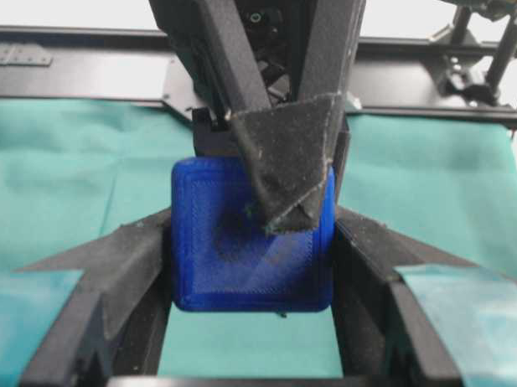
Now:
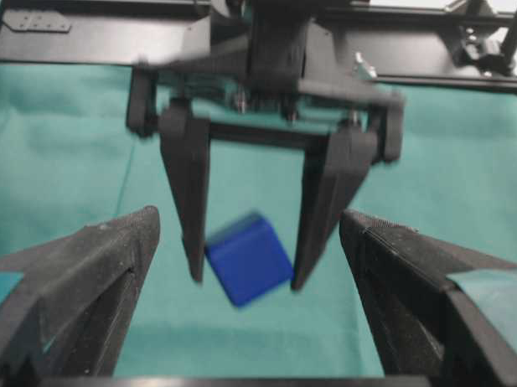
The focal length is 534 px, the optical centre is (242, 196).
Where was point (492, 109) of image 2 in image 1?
[479, 140]
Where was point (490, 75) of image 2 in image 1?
[476, 105]
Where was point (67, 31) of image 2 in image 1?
[48, 64]
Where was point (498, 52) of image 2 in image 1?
[483, 81]
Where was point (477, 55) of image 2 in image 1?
[462, 85]
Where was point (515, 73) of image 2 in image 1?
[501, 102]
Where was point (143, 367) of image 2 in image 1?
out of view
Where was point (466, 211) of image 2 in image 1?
[455, 246]
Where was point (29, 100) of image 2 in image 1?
[8, 137]
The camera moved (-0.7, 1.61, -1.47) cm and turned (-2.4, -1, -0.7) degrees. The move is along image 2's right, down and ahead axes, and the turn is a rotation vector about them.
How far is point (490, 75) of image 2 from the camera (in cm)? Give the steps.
In image 1: (476, 105)
Lens distortion: small
Corrected for the turn = (476, 105) rotated by (2.4, 1, 0.7) degrees = (490, 84)
Shift in y = 84 - 75 = 9 px, too small to triangulate
Depth: about 70.5 cm
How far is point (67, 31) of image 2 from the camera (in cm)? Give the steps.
In image 1: (48, 64)
Lens distortion: small
Corrected for the turn = (48, 64) rotated by (2.4, 1, 0.7) degrees = (58, 39)
Shift in x = 58 - 67 = -9 px, too small to triangulate
Depth: about 75.6 cm
